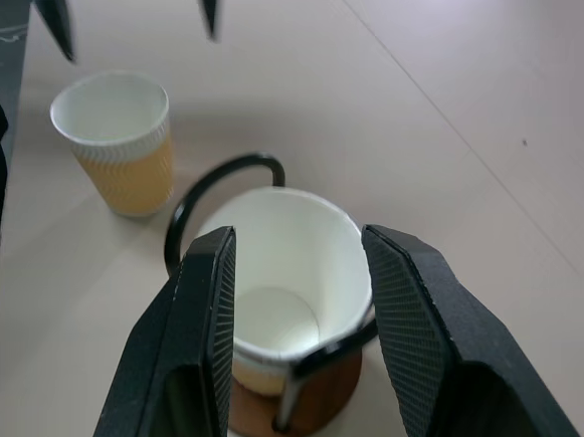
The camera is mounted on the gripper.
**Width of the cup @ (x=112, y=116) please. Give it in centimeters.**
6.5 cm

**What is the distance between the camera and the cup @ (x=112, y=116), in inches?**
About 10.6 in.

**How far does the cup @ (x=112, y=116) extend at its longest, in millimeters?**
Somewhere around 99 mm.

